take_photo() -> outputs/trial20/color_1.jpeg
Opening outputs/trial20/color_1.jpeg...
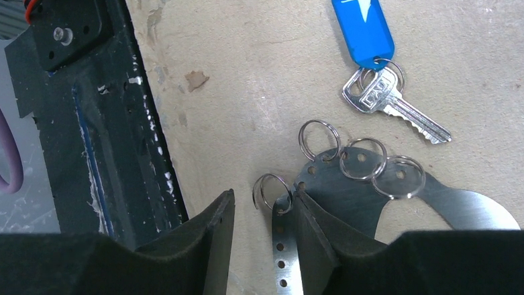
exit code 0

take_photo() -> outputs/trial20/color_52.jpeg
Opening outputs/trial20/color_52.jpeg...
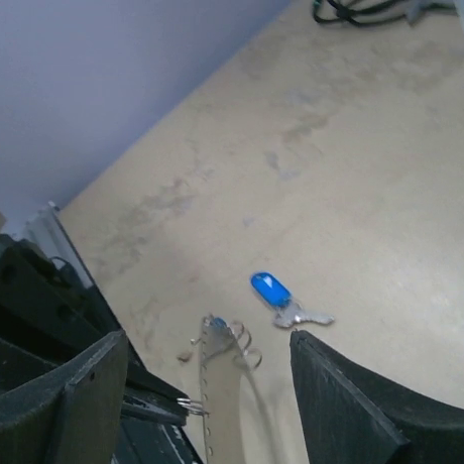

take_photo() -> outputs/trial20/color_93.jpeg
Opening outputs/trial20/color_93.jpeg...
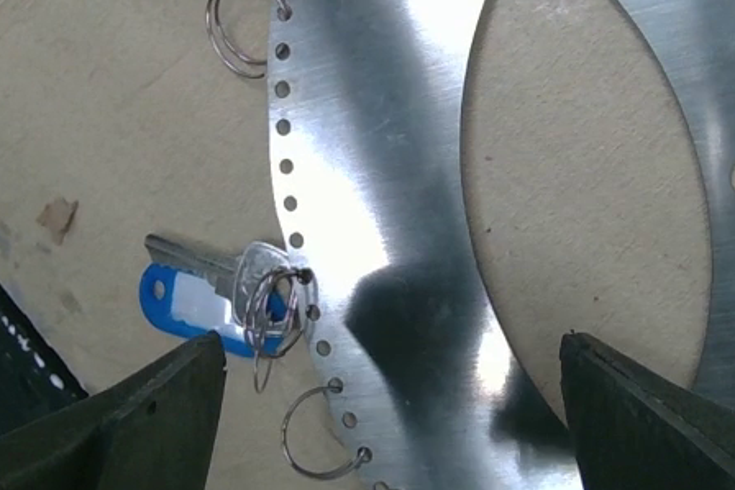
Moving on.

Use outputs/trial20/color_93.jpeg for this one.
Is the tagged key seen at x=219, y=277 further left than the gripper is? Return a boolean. true
